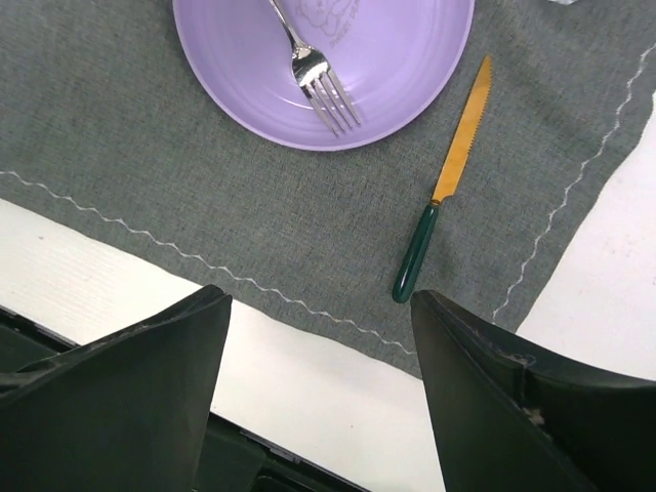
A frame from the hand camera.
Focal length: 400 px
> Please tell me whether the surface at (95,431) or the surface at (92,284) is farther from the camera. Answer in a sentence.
The surface at (92,284) is farther.
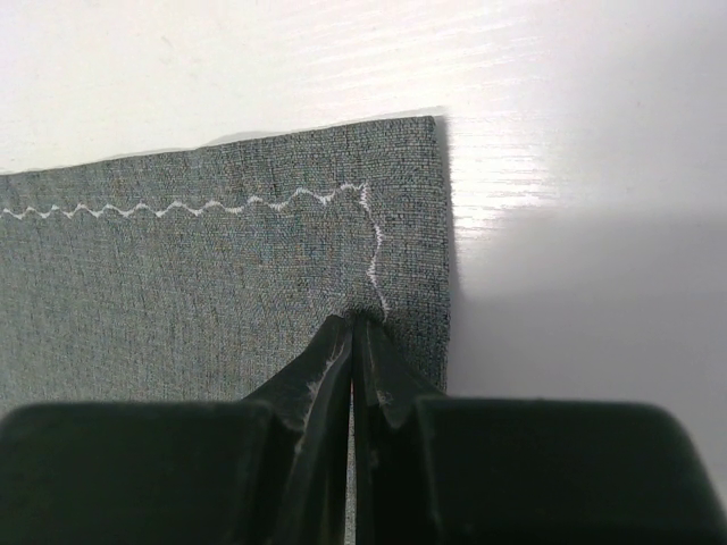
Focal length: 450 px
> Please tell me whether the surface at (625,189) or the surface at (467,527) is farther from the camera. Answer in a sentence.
The surface at (625,189) is farther.
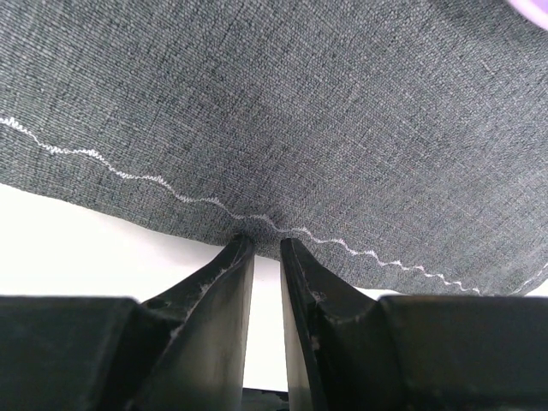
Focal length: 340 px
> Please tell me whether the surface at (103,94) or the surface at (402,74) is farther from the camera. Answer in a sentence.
The surface at (402,74) is farther.
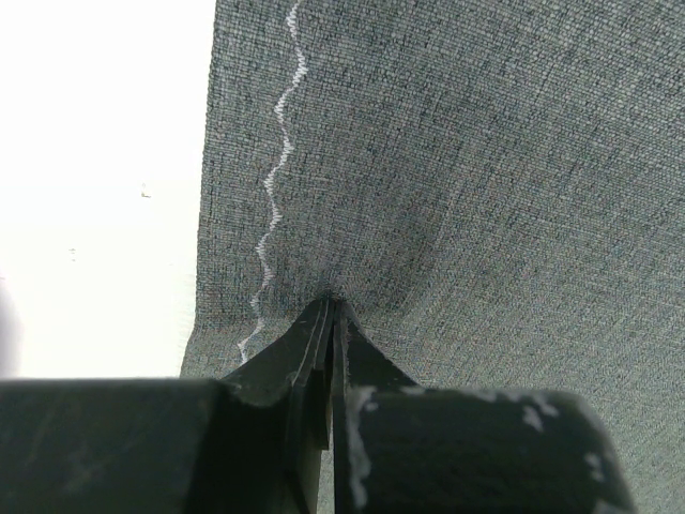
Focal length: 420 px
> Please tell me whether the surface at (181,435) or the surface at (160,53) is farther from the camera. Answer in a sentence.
The surface at (160,53) is farther.
